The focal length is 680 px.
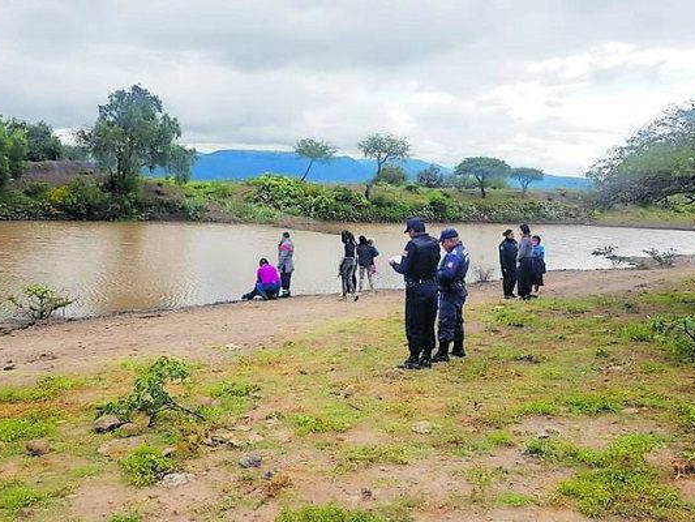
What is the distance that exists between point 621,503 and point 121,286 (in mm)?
19200

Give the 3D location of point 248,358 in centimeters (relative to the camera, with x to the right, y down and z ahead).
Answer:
(-144, 141, 990)

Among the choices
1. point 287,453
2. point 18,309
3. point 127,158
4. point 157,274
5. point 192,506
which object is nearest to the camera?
point 192,506

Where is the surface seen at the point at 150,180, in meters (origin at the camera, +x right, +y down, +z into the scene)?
(-17.83, -7.26, 61.64)

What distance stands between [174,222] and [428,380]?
47.3 metres

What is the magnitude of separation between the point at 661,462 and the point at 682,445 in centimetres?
52

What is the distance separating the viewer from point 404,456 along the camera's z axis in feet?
18.9

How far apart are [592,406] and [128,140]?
52976 millimetres

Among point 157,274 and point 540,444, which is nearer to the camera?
point 540,444

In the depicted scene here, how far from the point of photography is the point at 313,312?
51.2ft

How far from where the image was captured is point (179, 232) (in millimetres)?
43254

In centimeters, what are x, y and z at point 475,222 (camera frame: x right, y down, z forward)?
(1289, -388, 6941)

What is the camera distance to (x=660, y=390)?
761cm

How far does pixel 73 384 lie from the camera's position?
8.36 meters

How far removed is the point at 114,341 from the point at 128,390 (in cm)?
452

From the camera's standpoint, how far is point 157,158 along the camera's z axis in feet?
184

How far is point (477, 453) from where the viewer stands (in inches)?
231

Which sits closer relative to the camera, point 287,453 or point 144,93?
point 287,453

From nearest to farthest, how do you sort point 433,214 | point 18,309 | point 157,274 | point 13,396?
point 13,396
point 18,309
point 157,274
point 433,214

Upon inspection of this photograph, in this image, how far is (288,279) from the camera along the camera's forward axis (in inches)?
763

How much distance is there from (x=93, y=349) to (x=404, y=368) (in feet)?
18.6

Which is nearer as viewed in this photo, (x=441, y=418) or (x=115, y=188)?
(x=441, y=418)

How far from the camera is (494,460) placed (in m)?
5.72
